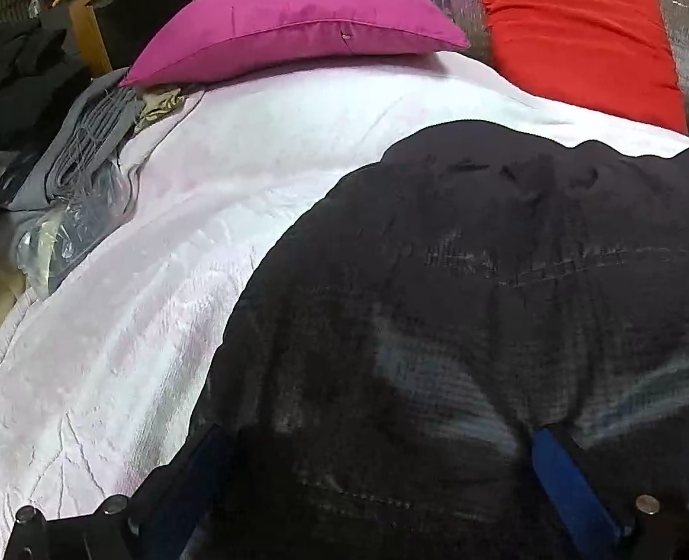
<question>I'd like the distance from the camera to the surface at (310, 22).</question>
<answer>Approximately 300 mm</answer>
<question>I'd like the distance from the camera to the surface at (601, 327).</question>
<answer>Approximately 107 mm</answer>
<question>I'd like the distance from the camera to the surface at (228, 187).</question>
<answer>Approximately 390 mm</answer>
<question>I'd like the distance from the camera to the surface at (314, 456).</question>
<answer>Approximately 104 mm</answer>
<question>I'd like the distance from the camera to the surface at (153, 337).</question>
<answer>Approximately 216 mm</answer>
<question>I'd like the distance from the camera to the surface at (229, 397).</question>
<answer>Approximately 124 mm</answer>
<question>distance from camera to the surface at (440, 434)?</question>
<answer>Approximately 101 mm</answer>
